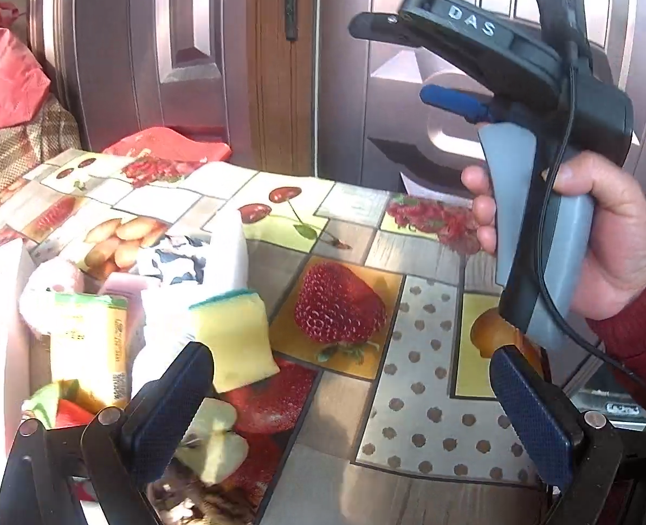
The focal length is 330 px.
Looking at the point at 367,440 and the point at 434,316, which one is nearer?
the point at 367,440

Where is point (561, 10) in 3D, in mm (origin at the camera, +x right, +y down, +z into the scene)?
(117, -129, 99)

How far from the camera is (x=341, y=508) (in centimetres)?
14.4

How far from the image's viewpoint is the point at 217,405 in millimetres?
190

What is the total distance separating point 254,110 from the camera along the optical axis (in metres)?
0.509

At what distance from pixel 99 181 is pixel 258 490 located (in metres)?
0.492

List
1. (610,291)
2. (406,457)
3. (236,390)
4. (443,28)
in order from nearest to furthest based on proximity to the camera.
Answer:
(443,28) → (610,291) → (406,457) → (236,390)

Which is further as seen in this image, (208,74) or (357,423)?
(208,74)

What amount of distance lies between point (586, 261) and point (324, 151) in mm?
578

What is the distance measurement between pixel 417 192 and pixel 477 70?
1.695 feet

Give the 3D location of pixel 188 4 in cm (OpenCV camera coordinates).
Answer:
(-32.6, -58.6, 55.3)

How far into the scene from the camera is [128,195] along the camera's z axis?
392 mm

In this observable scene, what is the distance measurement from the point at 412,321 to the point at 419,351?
0.028 meters

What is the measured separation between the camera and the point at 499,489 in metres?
0.140

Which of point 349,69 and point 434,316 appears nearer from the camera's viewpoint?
point 434,316

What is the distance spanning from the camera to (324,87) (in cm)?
57.2

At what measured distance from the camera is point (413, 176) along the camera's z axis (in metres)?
0.618

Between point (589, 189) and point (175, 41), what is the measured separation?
0.863 m

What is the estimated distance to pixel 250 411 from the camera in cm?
19.0

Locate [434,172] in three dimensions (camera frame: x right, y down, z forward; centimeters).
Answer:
(20.9, -17.1, 59.4)

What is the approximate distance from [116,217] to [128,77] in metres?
0.641

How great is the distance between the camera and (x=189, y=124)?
747 millimetres

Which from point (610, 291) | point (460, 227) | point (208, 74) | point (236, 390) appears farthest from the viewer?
point (208, 74)
